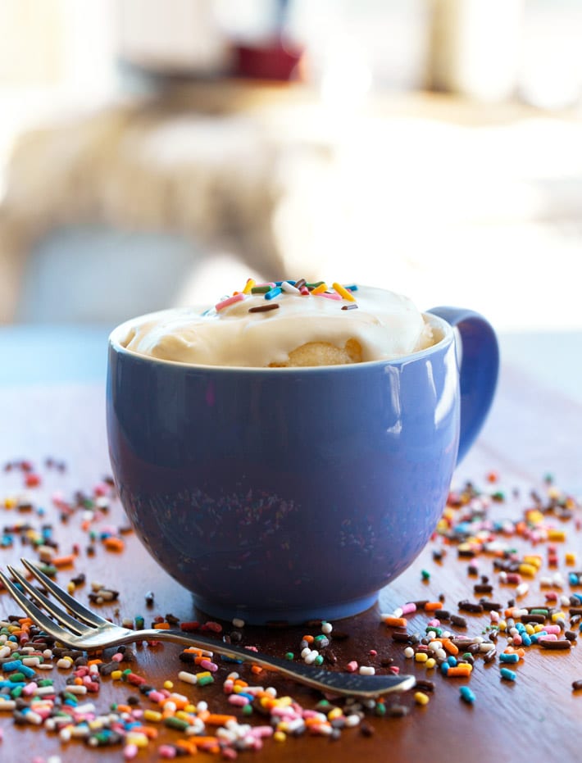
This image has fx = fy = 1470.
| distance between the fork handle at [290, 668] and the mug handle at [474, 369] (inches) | 5 |
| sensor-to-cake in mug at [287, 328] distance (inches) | 15 |
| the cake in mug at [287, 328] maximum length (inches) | 3 |
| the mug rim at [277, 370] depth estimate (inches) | 14 |
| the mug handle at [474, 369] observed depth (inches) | 18 |
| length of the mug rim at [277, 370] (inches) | 4 |
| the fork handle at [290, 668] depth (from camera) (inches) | 14 |
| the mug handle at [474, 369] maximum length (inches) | 2 |
